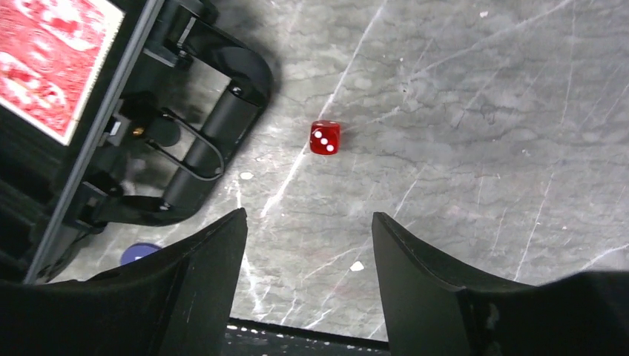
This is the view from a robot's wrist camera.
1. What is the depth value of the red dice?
Roughly 18.9 cm
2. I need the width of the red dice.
Roughly 1.8 cm
